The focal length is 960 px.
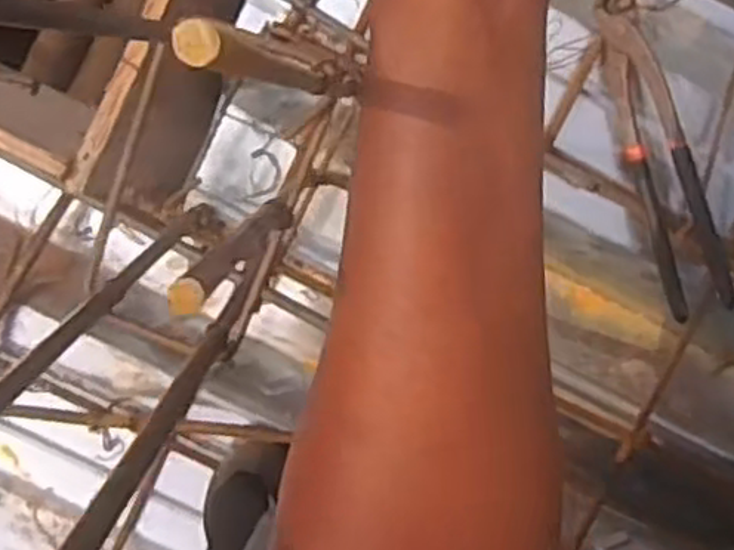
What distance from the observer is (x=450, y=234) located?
29.9 centimetres

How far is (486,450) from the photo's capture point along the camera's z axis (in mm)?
299

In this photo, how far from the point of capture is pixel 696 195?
63.3cm

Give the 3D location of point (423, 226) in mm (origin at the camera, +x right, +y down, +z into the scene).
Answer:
(19, -16, 300)

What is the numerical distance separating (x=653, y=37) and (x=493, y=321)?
1.587 feet

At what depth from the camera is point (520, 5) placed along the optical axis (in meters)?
0.290

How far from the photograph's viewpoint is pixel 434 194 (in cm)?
29.8

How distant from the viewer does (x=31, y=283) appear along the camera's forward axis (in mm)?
703

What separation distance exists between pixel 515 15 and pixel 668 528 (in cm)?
60.7

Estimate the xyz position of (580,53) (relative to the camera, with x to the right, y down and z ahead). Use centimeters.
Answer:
(15.0, -15.5, 65.2)

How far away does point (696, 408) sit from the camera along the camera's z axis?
0.734 metres

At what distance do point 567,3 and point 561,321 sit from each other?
24.0 centimetres

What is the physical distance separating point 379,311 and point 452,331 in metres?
0.024

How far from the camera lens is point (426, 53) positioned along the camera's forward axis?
28.8 cm

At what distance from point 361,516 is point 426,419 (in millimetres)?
35

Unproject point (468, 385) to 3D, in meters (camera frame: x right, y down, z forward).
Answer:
(0.032, 0.034, 0.299)

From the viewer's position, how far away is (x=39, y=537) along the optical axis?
31.24 inches
